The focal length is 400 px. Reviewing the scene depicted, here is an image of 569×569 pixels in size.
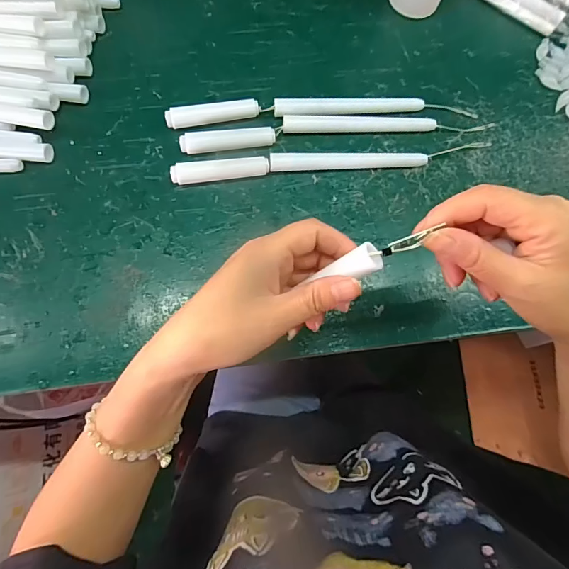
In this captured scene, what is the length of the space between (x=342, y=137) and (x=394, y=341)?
201mm

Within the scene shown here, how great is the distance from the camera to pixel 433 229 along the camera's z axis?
211mm

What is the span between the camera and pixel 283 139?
378 millimetres

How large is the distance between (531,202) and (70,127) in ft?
1.293

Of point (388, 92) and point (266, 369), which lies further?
point (266, 369)

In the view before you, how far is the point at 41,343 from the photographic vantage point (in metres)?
0.331

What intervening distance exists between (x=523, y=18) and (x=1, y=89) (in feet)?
1.814

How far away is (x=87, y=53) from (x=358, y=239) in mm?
333

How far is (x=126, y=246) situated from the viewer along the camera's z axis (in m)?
0.350

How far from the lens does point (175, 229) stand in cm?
35.5

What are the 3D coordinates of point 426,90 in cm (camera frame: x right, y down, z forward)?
(14.8, -20.4, 39.8)

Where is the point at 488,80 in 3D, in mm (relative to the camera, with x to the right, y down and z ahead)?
(218, -219, 406)

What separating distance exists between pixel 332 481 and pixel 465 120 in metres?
0.382

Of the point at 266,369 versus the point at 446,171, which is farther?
the point at 266,369

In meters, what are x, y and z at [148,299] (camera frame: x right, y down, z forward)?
(-0.118, 0.011, 0.343)

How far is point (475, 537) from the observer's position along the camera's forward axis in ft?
0.851

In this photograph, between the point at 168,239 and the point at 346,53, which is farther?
the point at 346,53

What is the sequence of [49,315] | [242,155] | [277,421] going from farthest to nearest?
1. [277,421]
2. [242,155]
3. [49,315]

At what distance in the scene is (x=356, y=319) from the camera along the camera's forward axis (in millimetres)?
351

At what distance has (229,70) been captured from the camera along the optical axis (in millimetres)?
393

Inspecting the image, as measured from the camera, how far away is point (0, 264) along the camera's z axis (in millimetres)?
340

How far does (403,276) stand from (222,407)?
295 mm

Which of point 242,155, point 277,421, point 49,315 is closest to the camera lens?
point 49,315
